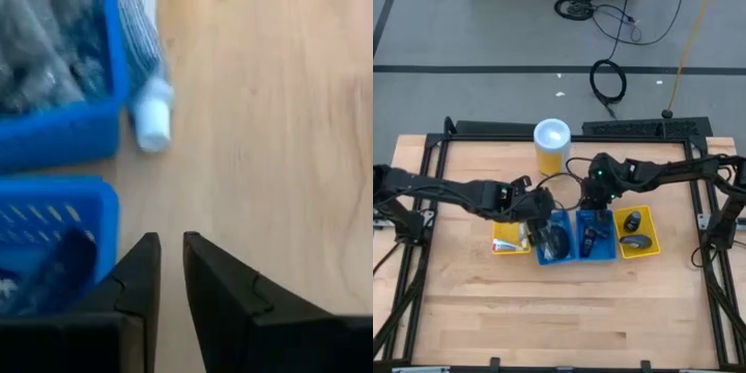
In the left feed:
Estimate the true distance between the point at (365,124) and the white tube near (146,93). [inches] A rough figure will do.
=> 4
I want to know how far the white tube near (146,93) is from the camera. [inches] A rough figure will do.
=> 6
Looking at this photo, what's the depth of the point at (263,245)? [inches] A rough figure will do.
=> 6
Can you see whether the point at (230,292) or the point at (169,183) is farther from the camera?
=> point at (169,183)
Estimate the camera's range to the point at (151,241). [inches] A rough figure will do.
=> 4
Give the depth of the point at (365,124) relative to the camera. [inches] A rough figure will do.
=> 7
